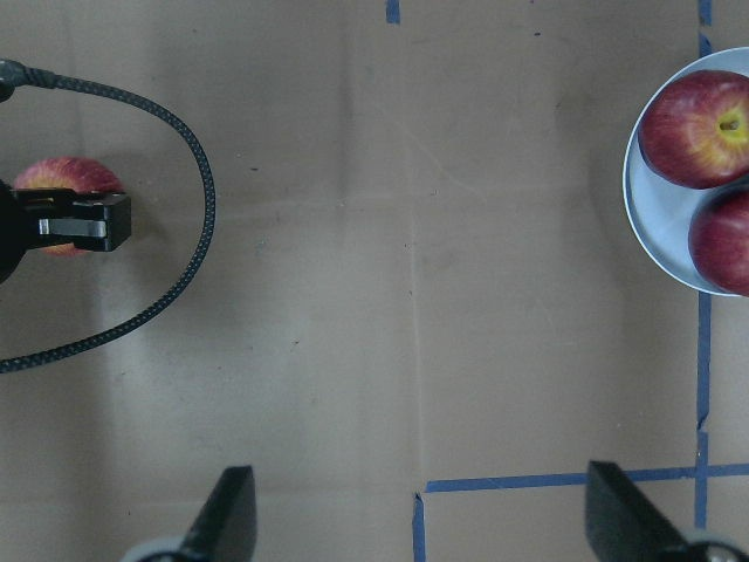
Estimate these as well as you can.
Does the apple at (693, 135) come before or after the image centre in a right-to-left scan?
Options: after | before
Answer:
before
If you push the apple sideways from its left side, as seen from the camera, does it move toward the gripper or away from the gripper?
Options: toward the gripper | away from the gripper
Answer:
away from the gripper
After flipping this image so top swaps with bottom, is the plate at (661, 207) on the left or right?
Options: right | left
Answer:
right
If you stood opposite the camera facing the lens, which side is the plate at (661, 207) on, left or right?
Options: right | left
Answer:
left
